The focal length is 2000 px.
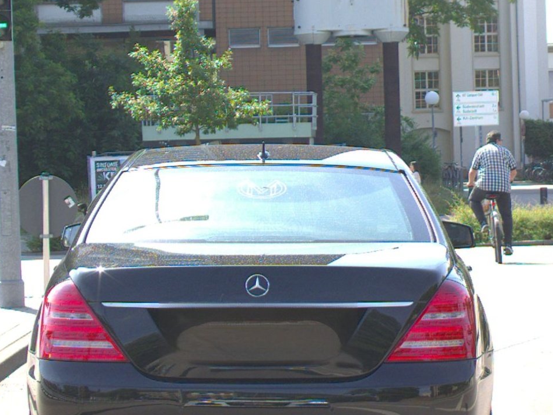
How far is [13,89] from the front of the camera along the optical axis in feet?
197

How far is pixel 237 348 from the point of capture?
7.09 m

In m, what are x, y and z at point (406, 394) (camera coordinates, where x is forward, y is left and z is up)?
(6.99, -0.45, -0.65)

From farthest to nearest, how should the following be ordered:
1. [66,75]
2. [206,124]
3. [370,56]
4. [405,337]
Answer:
[370,56], [66,75], [206,124], [405,337]

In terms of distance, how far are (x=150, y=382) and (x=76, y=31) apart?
61.1 meters

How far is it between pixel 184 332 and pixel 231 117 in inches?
1530

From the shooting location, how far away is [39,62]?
59.5 metres

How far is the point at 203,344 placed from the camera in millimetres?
7032

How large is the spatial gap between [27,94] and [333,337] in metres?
50.8

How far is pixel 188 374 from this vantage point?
7.02 metres

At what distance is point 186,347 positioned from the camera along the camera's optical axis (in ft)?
22.0

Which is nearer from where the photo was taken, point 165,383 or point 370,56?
point 165,383

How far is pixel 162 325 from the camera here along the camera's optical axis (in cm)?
705

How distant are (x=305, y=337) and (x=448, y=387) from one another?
1.75ft

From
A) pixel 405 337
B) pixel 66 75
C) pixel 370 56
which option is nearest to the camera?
pixel 405 337

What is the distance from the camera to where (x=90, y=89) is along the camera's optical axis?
58239 millimetres

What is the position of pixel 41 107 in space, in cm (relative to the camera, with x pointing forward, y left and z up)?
(5730, 674, 283)

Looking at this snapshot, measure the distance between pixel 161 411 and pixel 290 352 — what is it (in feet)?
1.63

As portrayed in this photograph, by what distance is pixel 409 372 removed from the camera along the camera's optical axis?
7.08 m

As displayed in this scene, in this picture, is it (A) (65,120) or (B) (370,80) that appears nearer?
(A) (65,120)

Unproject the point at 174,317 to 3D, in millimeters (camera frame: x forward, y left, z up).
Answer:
(7056, 359, -384)

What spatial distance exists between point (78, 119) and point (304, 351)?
186ft

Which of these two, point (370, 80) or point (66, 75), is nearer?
point (66, 75)
